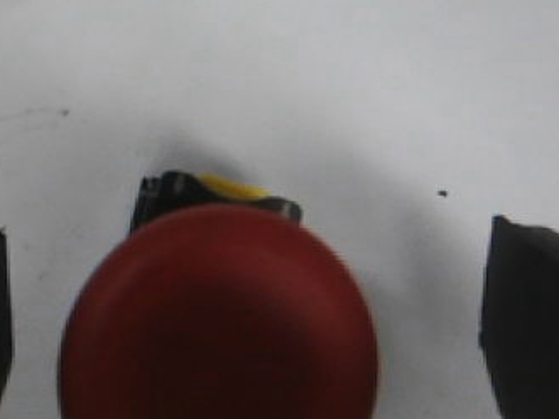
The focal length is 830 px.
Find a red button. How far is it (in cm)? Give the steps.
Location: (220, 342)
Edge pixels: (61, 370), (377, 370)
Span in pixels = 377 - 61 = 316 px
Physical span ≈ 3.8 cm
Distance = focal length · physical span / span in pixels = 830 · 3.8 / 316 = 10.0 cm
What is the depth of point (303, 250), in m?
0.10
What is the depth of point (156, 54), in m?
0.18
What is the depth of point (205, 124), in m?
0.18
